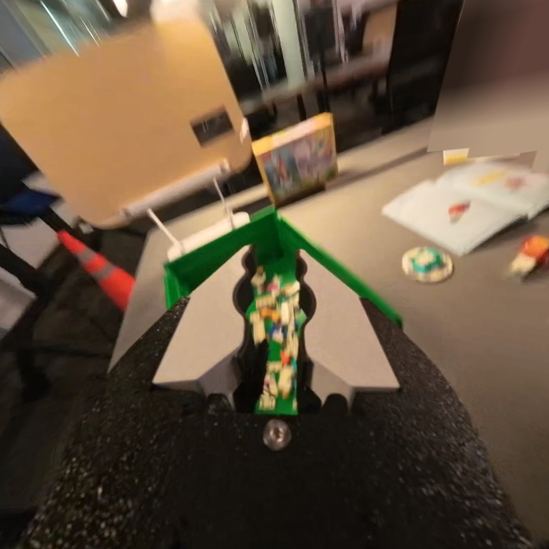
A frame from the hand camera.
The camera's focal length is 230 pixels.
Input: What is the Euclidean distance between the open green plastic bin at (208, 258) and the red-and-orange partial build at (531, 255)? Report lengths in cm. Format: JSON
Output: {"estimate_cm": 46}
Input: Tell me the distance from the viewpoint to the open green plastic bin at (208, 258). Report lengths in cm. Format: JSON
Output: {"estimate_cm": 40}
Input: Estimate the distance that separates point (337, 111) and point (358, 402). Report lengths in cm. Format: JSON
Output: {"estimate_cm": 461}
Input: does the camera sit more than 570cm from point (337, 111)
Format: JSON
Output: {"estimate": false}
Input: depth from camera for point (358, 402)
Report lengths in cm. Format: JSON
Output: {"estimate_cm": 6}
